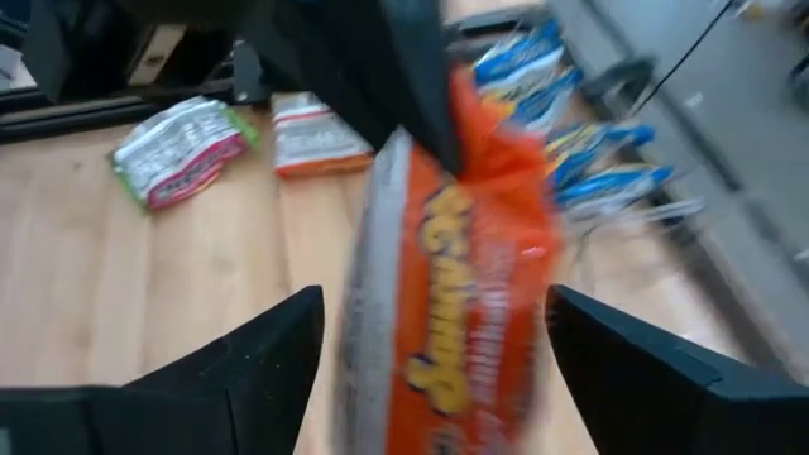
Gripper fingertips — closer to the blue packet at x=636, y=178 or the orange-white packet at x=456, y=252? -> orange-white packet
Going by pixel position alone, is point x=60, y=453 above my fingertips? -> no
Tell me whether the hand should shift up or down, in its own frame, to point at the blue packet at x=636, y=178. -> down
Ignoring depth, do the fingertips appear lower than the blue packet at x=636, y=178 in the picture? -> yes
